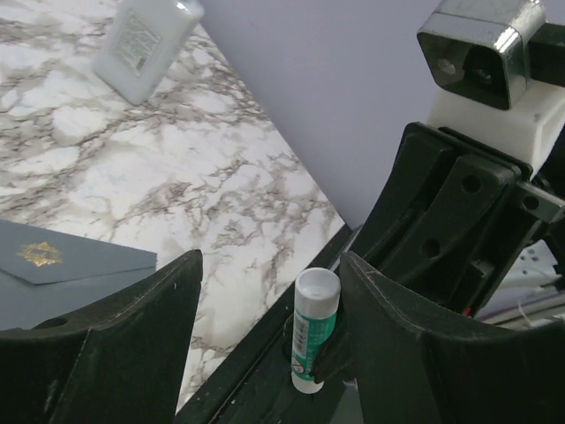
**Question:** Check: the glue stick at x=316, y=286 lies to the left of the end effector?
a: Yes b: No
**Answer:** b

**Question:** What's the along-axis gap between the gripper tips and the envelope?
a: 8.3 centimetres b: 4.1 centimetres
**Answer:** a

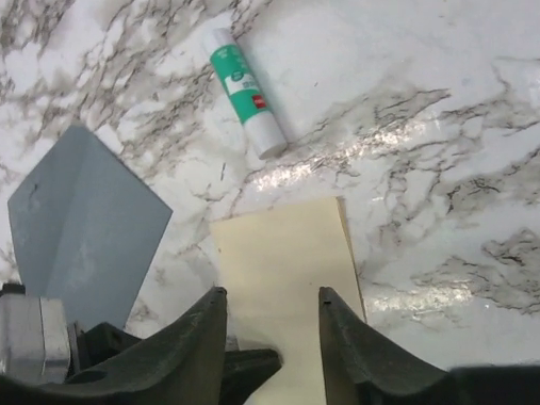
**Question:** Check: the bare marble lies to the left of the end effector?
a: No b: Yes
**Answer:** a

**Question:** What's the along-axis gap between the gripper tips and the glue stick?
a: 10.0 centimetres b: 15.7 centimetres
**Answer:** b

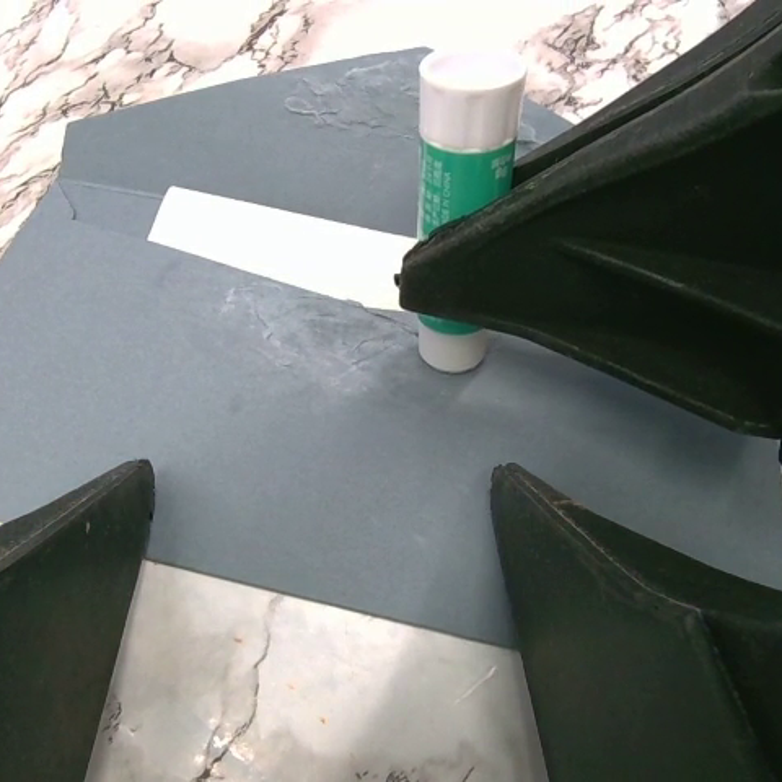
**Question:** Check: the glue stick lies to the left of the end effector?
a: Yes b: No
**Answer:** b

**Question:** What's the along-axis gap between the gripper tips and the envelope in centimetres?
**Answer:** 0.7 centimetres

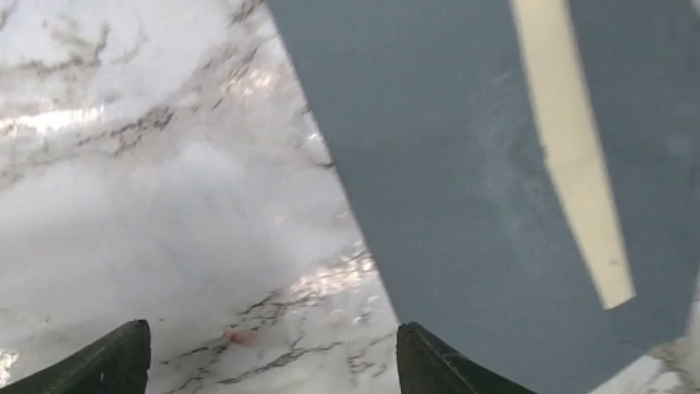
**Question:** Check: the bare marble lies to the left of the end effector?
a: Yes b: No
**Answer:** a

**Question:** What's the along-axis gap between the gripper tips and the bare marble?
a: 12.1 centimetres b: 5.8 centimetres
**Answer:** b

